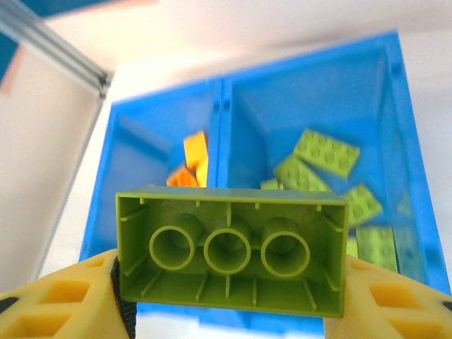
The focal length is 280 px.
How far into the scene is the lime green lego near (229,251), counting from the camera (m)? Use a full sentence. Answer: Along the camera's viewing axis, the lime green lego near (229,251) is 0.085 metres out.
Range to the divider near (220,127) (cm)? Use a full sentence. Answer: The divider near (220,127) has a depth from the camera of 25.9 centimetres.
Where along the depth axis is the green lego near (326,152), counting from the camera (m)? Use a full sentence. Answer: Seen from the camera, the green lego near (326,152) lies at a depth of 0.300 metres.
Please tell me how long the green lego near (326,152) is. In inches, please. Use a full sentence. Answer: The object referred to as the green lego near (326,152) is roughly 2.5 inches long.
